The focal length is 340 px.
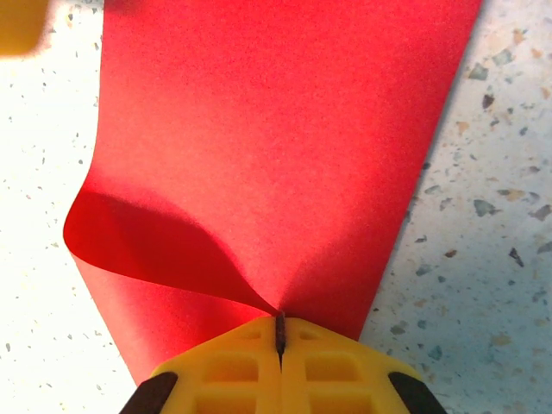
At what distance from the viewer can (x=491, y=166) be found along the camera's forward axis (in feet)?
0.220

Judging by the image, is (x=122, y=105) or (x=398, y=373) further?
(x=122, y=105)

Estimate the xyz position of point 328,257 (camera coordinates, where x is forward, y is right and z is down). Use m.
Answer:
(0.083, 0.013, 0.012)

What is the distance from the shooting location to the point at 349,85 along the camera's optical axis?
0.073m

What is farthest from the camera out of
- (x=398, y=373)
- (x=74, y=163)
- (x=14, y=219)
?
(x=14, y=219)

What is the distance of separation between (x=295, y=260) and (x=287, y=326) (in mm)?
16

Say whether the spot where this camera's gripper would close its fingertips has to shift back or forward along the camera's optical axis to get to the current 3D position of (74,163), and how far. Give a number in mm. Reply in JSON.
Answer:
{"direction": "forward", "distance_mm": 21}

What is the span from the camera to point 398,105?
7.0 centimetres

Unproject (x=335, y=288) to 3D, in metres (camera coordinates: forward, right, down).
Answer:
(0.085, 0.014, 0.020)

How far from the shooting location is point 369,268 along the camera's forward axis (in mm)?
80

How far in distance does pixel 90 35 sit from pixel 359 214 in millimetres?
94

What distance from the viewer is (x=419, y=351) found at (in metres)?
0.081

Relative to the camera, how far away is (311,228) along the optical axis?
0.274 feet

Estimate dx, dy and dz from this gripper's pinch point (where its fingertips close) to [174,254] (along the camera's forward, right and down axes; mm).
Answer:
(9, -32, -21)

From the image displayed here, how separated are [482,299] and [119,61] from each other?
0.113 metres

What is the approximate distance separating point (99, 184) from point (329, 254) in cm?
7.8

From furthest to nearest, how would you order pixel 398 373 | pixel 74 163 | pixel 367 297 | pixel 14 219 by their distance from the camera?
pixel 14 219 > pixel 74 163 > pixel 367 297 > pixel 398 373

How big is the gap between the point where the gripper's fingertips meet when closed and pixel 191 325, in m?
0.028

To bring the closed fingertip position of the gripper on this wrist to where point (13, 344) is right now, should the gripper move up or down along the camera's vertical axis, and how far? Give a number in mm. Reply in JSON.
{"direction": "down", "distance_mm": 28}

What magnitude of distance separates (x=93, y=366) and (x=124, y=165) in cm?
8.6

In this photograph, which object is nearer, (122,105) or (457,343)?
(457,343)

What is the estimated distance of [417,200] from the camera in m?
0.074

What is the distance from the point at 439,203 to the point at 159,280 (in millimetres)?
78

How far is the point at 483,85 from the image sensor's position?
65 millimetres

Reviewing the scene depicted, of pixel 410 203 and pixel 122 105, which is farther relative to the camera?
pixel 122 105

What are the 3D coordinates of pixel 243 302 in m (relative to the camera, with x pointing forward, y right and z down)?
(0.095, -0.009, 0.026)

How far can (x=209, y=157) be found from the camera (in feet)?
0.300
